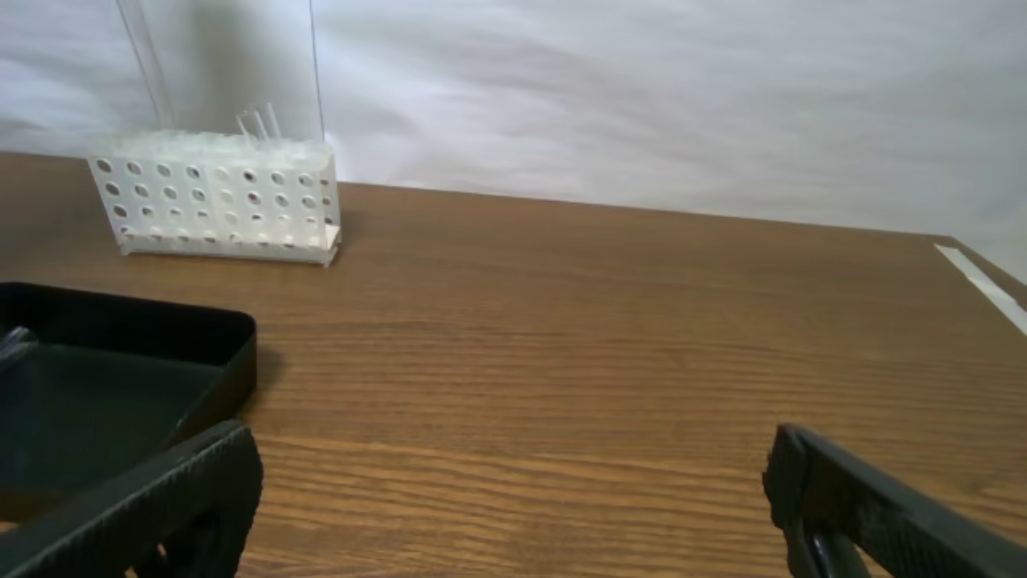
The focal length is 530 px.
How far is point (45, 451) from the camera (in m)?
0.281
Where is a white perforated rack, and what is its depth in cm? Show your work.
Position in the image: (209, 193)
Endpoints: (98, 188), (337, 203)
Span in pixels = √((337 − 98)² + (203 − 188)²) = 239 px
Physical span ≈ 19.1 cm
Depth = focal length × physical span ÷ span in pixels = 530 × 19.1 ÷ 239 = 42.4 cm
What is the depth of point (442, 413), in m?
0.332
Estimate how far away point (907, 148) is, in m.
0.586
